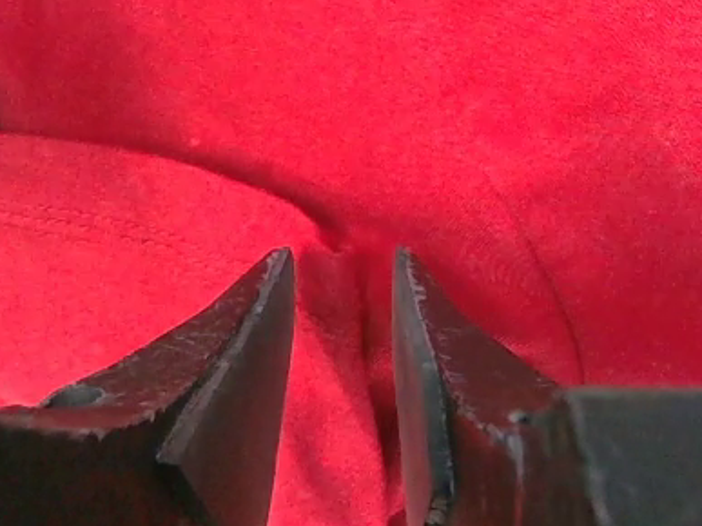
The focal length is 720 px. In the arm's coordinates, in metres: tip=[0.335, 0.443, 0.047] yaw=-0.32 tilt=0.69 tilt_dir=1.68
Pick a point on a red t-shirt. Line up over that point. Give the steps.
Red t-shirt: pixel (160, 17)
Spot straight below the gripper: (361, 247)
Gap right in the image ≈ -0.053 m
Gap up in the image ≈ 0.050 m
Image right, in the arm's axes = (cos(yaw), sin(yaw)) = (cos(-0.32), sin(-0.32)) = (0.949, -0.315)
Image up, in the arm's axes = (-sin(yaw), cos(yaw)) = (0.315, 0.949)
Move = gap right * image right + gap up * image up = -0.053 * (0.949, -0.315) + 0.050 * (0.315, 0.949) = (-0.035, 0.064) m
New position = tip + move = (0.335, 0.443) + (-0.035, 0.064) = (0.300, 0.507) m
Length of the move = sqrt((-0.035)^2 + 0.064^2) = 0.073 m
Lined up before moving (within 0.02 m)? 0.073 >= 0.02, so no
